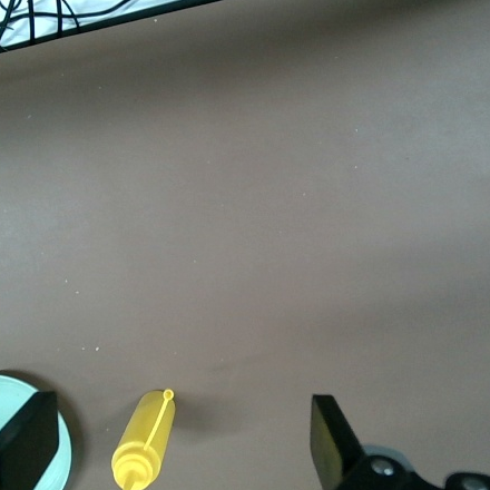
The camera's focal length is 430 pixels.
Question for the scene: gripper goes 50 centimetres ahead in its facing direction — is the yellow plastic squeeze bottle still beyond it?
no
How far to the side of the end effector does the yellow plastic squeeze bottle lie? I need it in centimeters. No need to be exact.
Something like 6 centimetres to the left.
